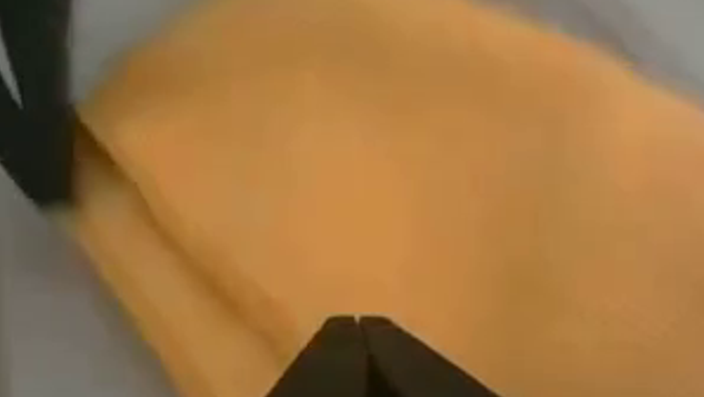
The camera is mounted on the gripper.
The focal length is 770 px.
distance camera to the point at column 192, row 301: 160 mm
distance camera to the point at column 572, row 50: 179 mm
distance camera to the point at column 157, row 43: 207 mm
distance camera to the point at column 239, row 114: 185 mm
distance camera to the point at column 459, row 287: 153 mm
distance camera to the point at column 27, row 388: 157 mm
